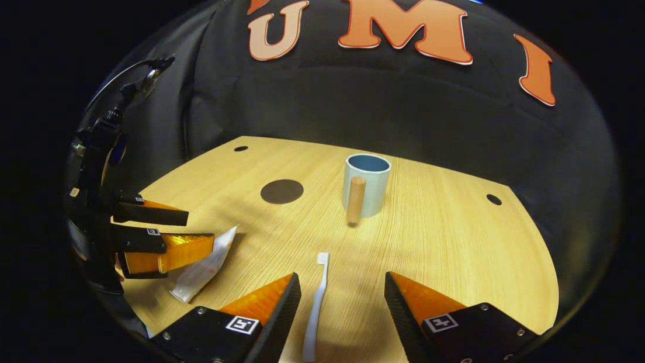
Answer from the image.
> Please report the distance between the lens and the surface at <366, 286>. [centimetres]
20 centimetres.
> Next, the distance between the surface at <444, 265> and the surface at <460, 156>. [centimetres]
43 centimetres.
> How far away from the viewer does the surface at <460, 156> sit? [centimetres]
47 centimetres.
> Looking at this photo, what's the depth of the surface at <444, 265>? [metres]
0.22 metres.
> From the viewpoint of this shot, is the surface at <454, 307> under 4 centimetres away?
Nope.
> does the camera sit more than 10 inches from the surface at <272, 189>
Yep.
